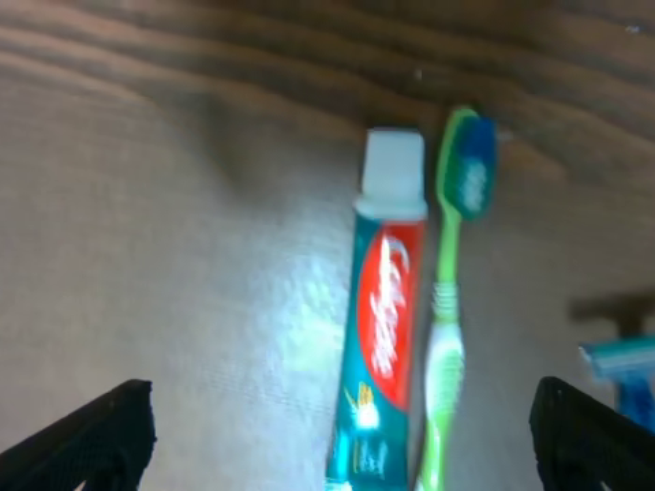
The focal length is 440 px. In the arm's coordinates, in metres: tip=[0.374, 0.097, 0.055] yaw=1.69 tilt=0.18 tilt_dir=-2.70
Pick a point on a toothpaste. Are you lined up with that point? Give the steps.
Toothpaste: pixel (381, 340)
Spot straight below the gripper: (341, 291)
Offset right in the picture ~ 0.014 m
Offset up in the picture ~ -0.010 m
Picture right, in the arm's axes = (cos(yaw), sin(yaw)) = (cos(1.69), sin(1.69)) = (-0.119, 0.993)
Picture up, in the arm's axes = (-sin(yaw), cos(yaw)) = (-0.993, -0.119)
Move = offset right * picture right + offset up * picture up = 0.014 * (-0.119, 0.993) + (-0.010) * (-0.993, -0.119) = (0.008, 0.015) m
Goal = tip + move = (0.374, 0.097) + (0.008, 0.015) = (0.382, 0.112) m
Distance to move = sqrt(0.008**2 + 0.015**2) = 0.017 m
Lined up (within 0.02 m)? 0.017 < 0.02, so yes
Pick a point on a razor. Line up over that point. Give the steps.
Razor: pixel (651, 358)
Spot straight below the gripper: (341, 291)
Offset right in the picture ~ 0.100 m
Offset up in the picture ~ -0.014 m
Picture right, in the arm's axes = (cos(yaw), sin(yaw)) = (cos(1.69), sin(1.69)) = (-0.119, 0.993)
Picture up, in the arm's axes = (-sin(yaw), cos(yaw)) = (-0.993, -0.119)
Move = offset right * picture right + offset up * picture up = 0.100 * (-0.119, 0.993) + (-0.014) * (-0.993, -0.119) = (0.002, 0.101) m
Goal = tip + move = (0.374, 0.097) + (0.002, 0.101) = (0.376, 0.198) m
Distance to move = sqrt(0.002**2 + 0.101**2) = 0.101 m
Lined up before the move (within 0.02 m)? 0.101 >= 0.02, so no
